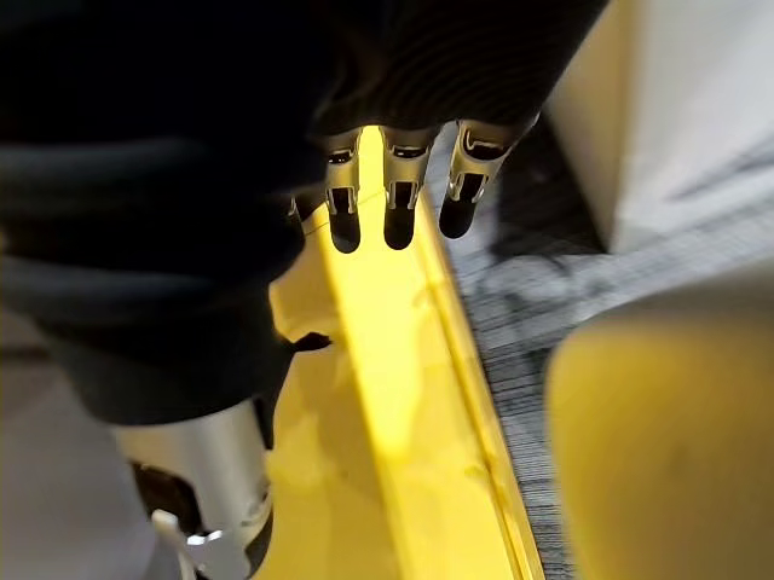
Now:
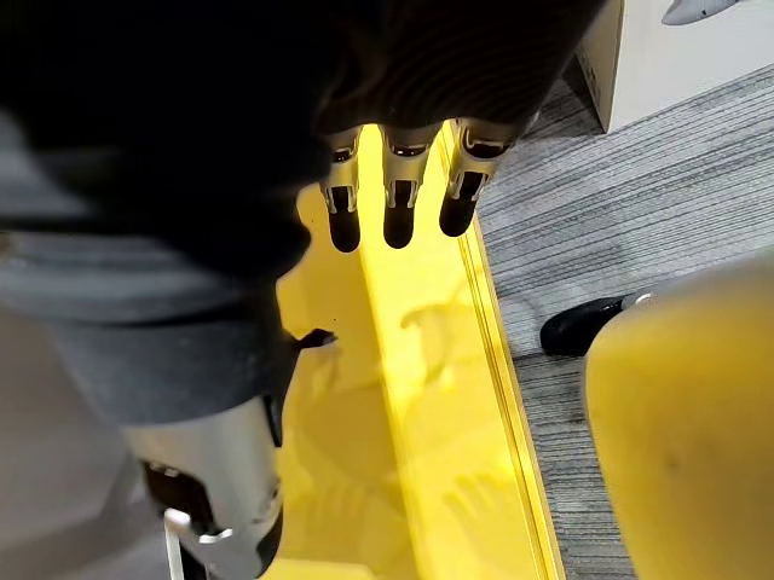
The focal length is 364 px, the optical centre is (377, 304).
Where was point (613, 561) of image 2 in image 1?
out of view
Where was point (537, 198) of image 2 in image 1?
[541, 317]
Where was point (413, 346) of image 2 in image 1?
[417, 519]
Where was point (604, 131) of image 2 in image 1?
[607, 251]
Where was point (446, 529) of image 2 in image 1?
out of view
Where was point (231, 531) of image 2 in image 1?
on the gripper
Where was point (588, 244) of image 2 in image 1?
hidden
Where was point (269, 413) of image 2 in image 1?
on the gripper
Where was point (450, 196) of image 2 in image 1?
on the gripper
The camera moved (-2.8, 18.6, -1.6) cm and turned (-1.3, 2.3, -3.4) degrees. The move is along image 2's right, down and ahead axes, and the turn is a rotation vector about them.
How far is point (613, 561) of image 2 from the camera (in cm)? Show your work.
Same point in image 1: out of view, so can't triangulate
Depth ≈ 51.1 cm
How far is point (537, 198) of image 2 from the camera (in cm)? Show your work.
Same point in image 1: (541, 317)
Lens distortion: small
Corrected for the turn = (541, 317) rotated by (1.3, -2.3, 3.4) degrees = (523, 318)
Disparity in y = 318 - 198 = 120 px
Pixels from centre = 318 - 304 = 14 px
Depth = (focal length × move down - pixels from centre × move ahead) / disparity = (364 × 18.6 - 14 × (-1.6)) / 120 = (6770.4 - (-22.4)) / 120 = 6792.8 / 120 = 56.6 cm
